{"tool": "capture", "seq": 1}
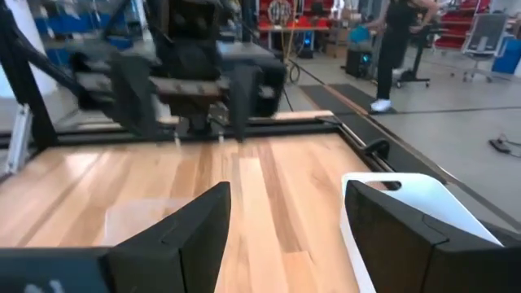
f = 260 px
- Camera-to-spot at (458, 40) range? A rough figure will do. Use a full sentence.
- Measured from the camera, the spot at (458, 40) is 5.2 m away.
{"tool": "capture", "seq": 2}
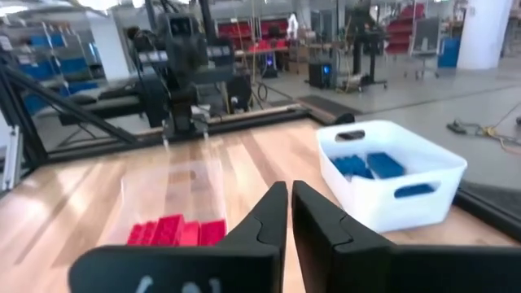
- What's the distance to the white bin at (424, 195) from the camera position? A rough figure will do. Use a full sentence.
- Relative to the camera, the white bin at (424, 195) sits at a depth of 0.3 m.
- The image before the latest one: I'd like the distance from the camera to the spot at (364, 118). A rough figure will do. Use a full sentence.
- The spot at (364, 118) lies at roughly 3.3 m from the camera.
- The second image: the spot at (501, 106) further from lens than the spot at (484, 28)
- No
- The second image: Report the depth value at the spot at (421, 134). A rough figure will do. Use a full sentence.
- The camera is separated from the spot at (421, 134) by 2.9 m.
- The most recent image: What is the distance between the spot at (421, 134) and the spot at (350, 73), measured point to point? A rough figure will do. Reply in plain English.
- Straight-line distance, the spot at (421, 134) to the spot at (350, 73): 2.5 m.
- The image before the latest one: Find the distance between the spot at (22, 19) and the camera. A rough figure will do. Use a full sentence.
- The camera sees the spot at (22, 19) at a depth of 3.5 m.
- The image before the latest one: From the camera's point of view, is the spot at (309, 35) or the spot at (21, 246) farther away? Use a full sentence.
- Of the spot at (21, 246) and the spot at (309, 35), the one with the larger depth is the spot at (309, 35).
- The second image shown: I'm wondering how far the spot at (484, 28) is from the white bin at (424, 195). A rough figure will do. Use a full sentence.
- The estimated distance from the spot at (484, 28) to the white bin at (424, 195) is 6.4 m.
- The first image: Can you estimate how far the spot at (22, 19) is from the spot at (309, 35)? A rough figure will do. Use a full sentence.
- Taking depth into account, the spot at (309, 35) and the spot at (22, 19) are 4.9 m apart.
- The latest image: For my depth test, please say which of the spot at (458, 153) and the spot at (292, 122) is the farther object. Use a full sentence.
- Of the spot at (458, 153) and the spot at (292, 122), the camera is farther from the spot at (458, 153).
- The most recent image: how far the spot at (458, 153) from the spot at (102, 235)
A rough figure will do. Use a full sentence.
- The spot at (458, 153) and the spot at (102, 235) are 2.8 m apart.
